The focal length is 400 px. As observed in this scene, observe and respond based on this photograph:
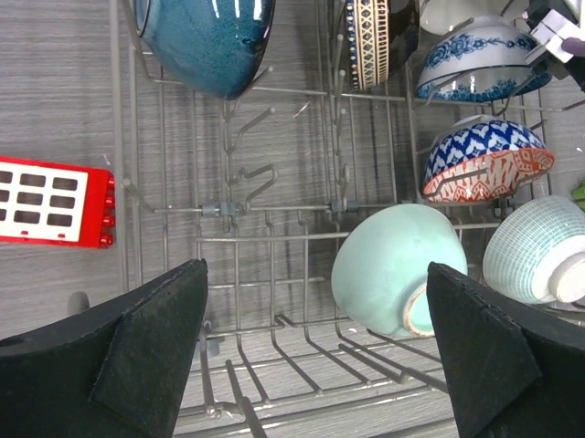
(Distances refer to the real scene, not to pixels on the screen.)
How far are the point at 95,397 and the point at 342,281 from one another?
24.6 cm

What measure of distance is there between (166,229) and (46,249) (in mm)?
96

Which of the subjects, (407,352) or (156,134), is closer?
(156,134)

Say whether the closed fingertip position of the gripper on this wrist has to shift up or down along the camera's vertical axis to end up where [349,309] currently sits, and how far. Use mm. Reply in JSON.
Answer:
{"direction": "down", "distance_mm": 53}

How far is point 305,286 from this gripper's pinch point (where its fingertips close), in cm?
22.9

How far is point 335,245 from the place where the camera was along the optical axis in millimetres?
396

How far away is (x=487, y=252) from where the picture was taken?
360mm

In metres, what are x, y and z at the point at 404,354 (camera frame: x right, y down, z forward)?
(0.117, 0.141, 0.401)

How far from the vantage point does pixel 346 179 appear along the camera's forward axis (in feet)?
1.31

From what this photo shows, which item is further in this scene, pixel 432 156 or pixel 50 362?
pixel 432 156

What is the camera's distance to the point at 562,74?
27.7cm

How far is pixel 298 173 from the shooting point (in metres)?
0.39

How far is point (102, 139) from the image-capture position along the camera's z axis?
1.178 ft

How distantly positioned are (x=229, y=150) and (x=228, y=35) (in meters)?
0.14

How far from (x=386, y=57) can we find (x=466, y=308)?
0.841 ft

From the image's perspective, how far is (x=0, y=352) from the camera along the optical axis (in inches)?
2.51

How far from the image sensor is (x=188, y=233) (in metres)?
0.37

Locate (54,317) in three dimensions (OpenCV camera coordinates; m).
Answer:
(-0.196, 0.081, 0.338)

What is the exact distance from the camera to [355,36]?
29.7cm

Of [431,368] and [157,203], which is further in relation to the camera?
[431,368]

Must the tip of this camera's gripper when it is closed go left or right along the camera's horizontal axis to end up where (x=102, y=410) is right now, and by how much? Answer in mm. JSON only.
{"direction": "left", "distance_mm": 47}

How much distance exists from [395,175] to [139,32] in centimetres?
26.9

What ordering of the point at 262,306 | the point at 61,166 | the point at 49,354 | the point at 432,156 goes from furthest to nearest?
the point at 262,306
the point at 432,156
the point at 61,166
the point at 49,354

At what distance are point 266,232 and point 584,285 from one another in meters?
0.29

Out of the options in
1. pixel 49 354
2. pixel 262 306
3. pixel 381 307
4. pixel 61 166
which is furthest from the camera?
pixel 262 306

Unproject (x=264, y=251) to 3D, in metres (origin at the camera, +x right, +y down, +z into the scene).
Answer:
(-0.026, 0.031, 0.381)

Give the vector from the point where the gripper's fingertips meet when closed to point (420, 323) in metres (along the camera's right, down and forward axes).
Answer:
(0.085, 0.058, 0.132)
